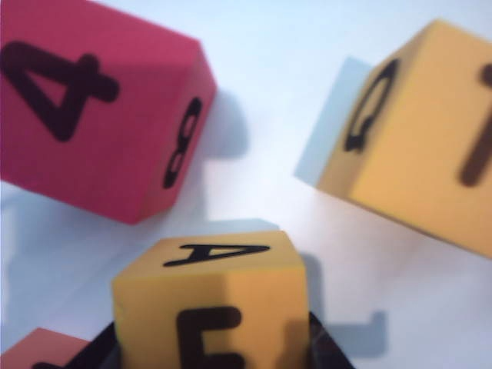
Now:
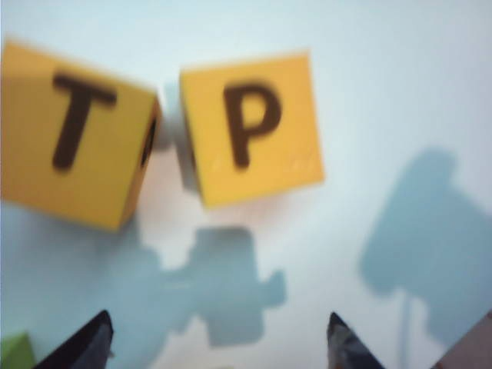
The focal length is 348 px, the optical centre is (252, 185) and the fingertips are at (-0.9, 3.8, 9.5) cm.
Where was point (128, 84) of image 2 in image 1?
out of view
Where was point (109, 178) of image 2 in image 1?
out of view
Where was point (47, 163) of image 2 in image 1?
[450, 176]
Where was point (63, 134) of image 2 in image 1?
[478, 140]
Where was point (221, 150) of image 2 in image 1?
out of view
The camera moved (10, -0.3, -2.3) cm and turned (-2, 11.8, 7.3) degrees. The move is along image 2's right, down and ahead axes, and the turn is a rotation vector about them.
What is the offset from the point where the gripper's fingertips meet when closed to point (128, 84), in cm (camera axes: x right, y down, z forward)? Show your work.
Same point in image 1: out of view, so can't triangulate
Estimated depth ≈ 12.3 cm
Right of the camera = (x - centre x) × depth / focal length = (128 - 252) × 12.3 / 348 = -4.4 cm
Down from the camera = (y - centre y) × depth / focal length = (84 - 185) × 12.3 / 348 = -3.6 cm
Offset = (right, down, depth) - fingertips = (-4.4, -3.6, 12.3) - (-0.9, 3.8, 9.5) = (-3.5, -7.4, 2.8) cm
Is that point where the fingertips would close? no
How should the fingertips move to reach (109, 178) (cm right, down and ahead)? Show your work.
Same point in image 1: out of view, so can't triangulate
Estimated depth ≈ 12.4 cm
Right of the camera = (x - centre x) × depth / focal length = (109 - 252) × 12.4 / 348 = -5.1 cm
Down from the camera = (y - centre y) × depth / focal length = (178 - 185) × 12.4 / 348 = -0.2 cm
Offset = (right, down, depth) - fingertips = (-5.1, -0.2, 12.4) - (-0.9, 3.8, 9.5) = (-4.2, -4.0, 2.9) cm
Is that point where the fingertips would close? no
